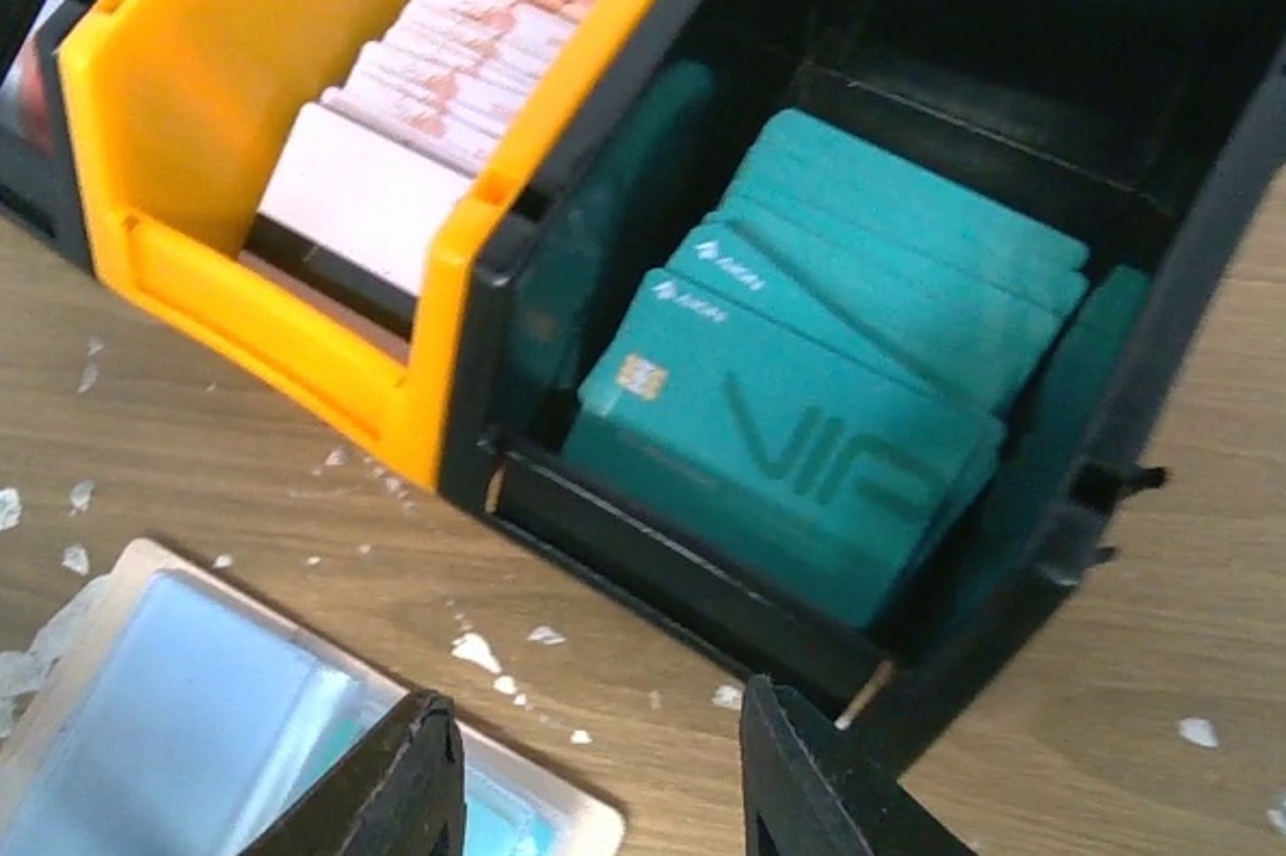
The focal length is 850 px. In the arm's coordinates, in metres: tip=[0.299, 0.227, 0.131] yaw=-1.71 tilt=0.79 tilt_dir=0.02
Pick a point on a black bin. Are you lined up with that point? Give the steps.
Black bin: pixel (1086, 76)
Where the gripper would land if lowered vertically: (681, 734)
Gap right in the image ≈ 0.111 m
Gap up in the image ≈ 0.154 m
Image right, in the arm's axes = (cos(yaw), sin(yaw)) = (cos(-1.71), sin(-1.71)) = (-0.139, -0.990)
Image up, in the arm's axes = (-sin(yaw), cos(yaw)) = (0.990, -0.139)
Move = gap right × image right + gap up × image up = 0.111 × (-0.139, -0.990) + 0.154 × (0.990, -0.139) = (0.137, -0.131) m
New position = tip + move = (0.299, 0.227) + (0.137, -0.131) = (0.436, 0.096) m
Length of the move = √(0.137² + (-0.131)²) = 0.190 m
Lined up (within 0.02 m)? 0.190 ≥ 0.02, so no
